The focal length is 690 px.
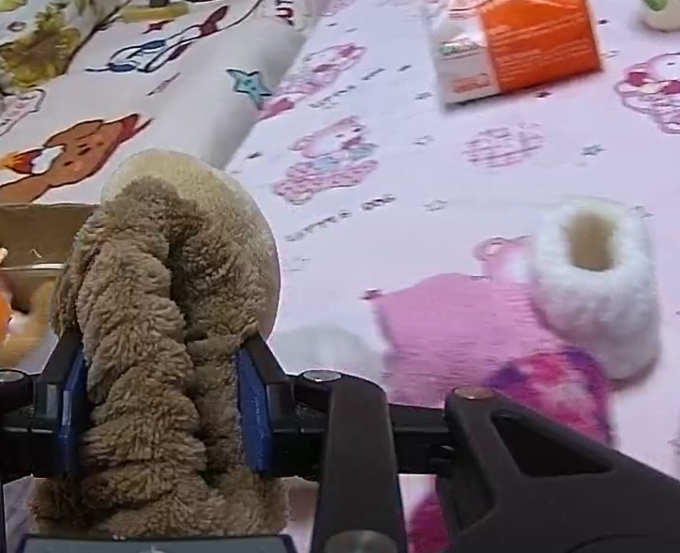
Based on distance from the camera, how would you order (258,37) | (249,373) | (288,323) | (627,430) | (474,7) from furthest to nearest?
1. (258,37)
2. (474,7)
3. (288,323)
4. (627,430)
5. (249,373)

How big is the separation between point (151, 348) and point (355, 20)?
0.685m

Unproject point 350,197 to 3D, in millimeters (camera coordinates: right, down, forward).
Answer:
(7, -52, 463)

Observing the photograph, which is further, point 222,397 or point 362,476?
point 222,397

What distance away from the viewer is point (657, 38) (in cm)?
47.8

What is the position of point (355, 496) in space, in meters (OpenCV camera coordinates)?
(0.003, 0.026, 0.082)

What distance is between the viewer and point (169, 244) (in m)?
0.136

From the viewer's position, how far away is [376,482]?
8.5 centimetres

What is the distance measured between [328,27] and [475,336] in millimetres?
569

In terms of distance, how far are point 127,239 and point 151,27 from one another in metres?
1.450

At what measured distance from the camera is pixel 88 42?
1.490m

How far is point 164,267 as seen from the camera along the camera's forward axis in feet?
0.443

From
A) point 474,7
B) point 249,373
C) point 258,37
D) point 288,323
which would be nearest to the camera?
point 249,373

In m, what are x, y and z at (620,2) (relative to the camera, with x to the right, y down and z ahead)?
(0.258, -0.222, 0.544)

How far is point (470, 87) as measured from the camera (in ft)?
1.618

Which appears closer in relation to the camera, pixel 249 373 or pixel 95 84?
pixel 249 373

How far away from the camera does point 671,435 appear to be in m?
0.248

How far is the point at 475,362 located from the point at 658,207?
160 millimetres

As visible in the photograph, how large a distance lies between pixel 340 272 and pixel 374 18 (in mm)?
424

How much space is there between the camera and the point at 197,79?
102.4 cm

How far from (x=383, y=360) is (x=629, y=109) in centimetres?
26.0

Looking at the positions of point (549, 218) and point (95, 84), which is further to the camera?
point (95, 84)

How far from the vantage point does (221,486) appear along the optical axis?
0.126 metres
